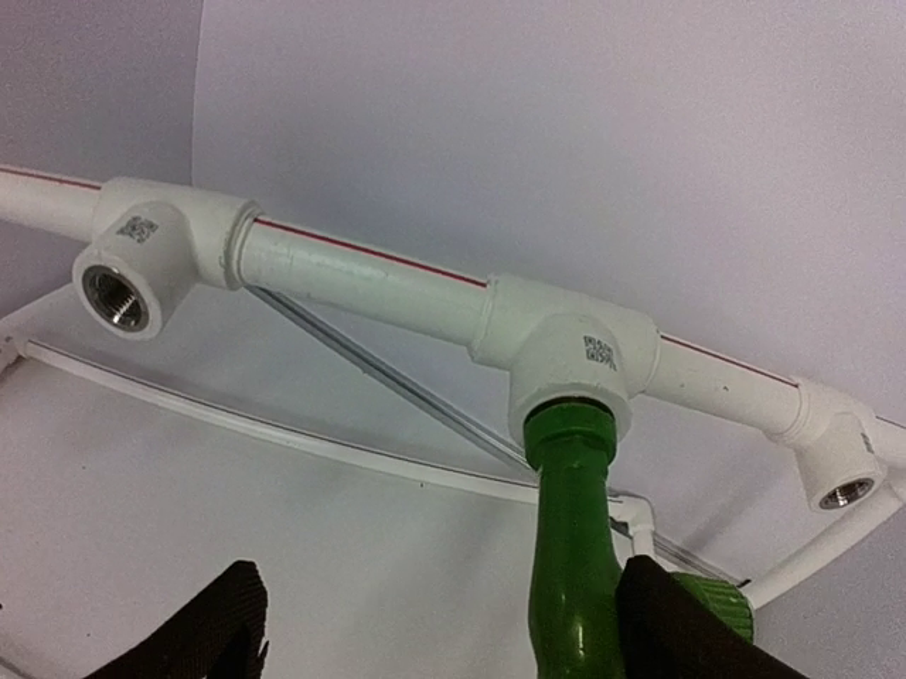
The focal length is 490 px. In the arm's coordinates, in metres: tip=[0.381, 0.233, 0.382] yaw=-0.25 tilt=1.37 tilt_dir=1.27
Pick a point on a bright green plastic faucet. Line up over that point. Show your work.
Bright green plastic faucet: pixel (575, 538)
Where the gripper would land: below the picture
Error right in the picture ≈ 0.031 m
Error up in the picture ≈ 0.013 m
Picture right, in the arm's axes = (cos(yaw), sin(yaw)) = (cos(-0.25), sin(-0.25)) = (0.969, -0.247)
Picture up, in the arm's axes = (-sin(yaw), cos(yaw)) = (0.247, 0.969)
Move = error right × picture right + error up × picture up = 0.031 × (0.969, -0.247) + 0.013 × (0.247, 0.969) = (0.033, 0.005) m
Goal = tip + move = (0.381, 0.233) + (0.033, 0.005) = (0.414, 0.238) m
Distance to move = √(0.033² + 0.005²) = 0.033 m
Lined up before the move (within 0.02 m)? 0.033 ≥ 0.02, so no
